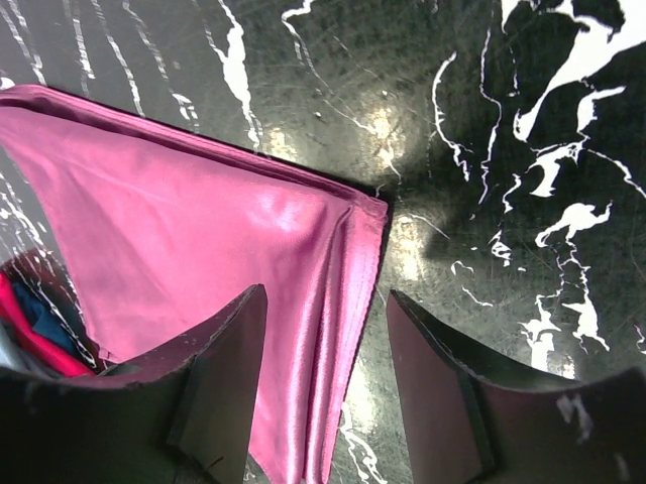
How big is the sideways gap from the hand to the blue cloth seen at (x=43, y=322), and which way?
Left by 29.2 centimeters.

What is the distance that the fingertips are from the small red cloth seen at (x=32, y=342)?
40.1 centimeters.

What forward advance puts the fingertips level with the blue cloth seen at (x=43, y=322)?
12.2 centimeters.

